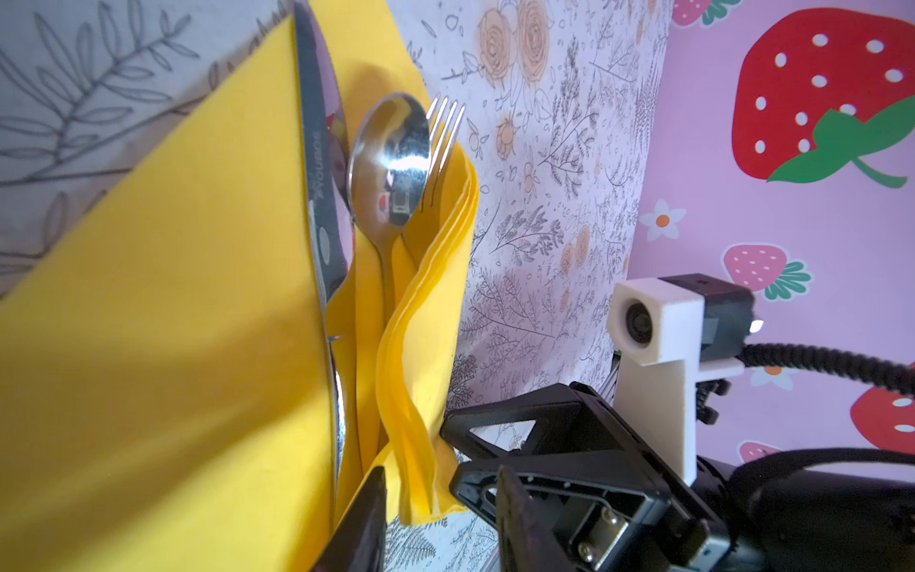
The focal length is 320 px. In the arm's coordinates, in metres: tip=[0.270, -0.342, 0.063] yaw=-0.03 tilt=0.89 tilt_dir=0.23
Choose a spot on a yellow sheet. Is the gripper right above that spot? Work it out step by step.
Yellow sheet: pixel (167, 403)
Spot straight below the gripper: (344, 418)
Offset right in the image ≈ -0.049 m
Offset up in the image ≈ 0.029 m
Image right, in the arm's axes = (cos(yaw), sin(yaw)) = (cos(-0.03), sin(-0.03)) = (1.000, -0.030)
Image up, in the arm's axes = (-sin(yaw), cos(yaw)) = (0.030, 1.000)
Move = offset right * image right + offset up * image up = -0.049 * (1.000, -0.030) + 0.029 * (0.030, 1.000) = (-0.048, 0.030) m
Target = tip + move = (0.270, -0.342) + (-0.048, 0.030) = (0.222, -0.312) m
Length of the move = sqrt((-0.048)^2 + 0.030^2) = 0.057 m
Lined up (within 0.02 m)? 0.057 >= 0.02, so no
